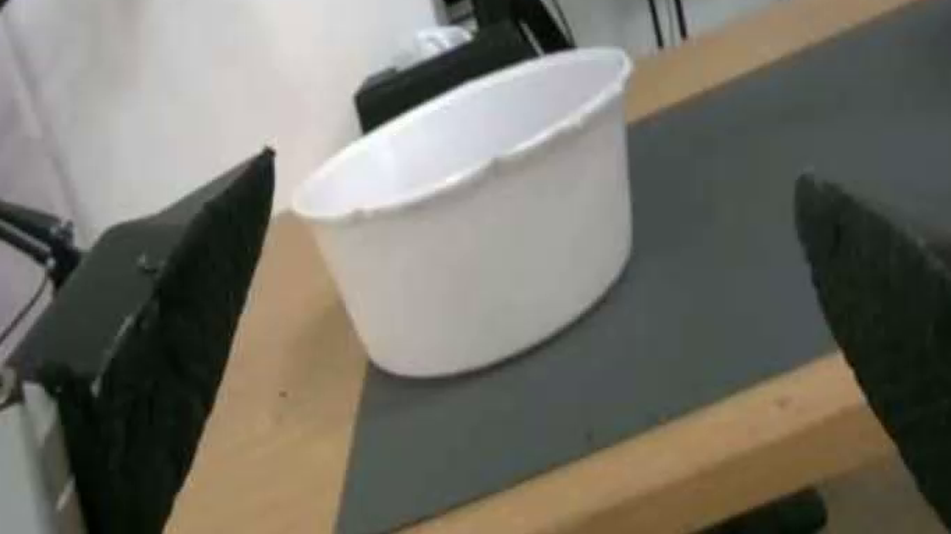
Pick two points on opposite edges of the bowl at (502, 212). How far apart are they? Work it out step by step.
Physical size: about 18.4 cm
Edges: (340, 295), (626, 150)
Size in the image = sqrt((626 - 340)^2 + (295 - 150)^2) = 321 px
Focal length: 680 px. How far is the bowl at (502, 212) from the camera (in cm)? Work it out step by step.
Depth = focal length * physical size / size in the image = 680 * 18.4 / 321 = 39.0 cm
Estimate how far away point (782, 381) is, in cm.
30.3
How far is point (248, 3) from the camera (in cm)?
87.7
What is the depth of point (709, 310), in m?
0.363
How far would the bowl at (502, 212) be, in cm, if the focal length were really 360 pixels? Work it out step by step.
Depth = focal length * physical size / size in the image = 360 * 18.4 / 321 = 20.6 cm
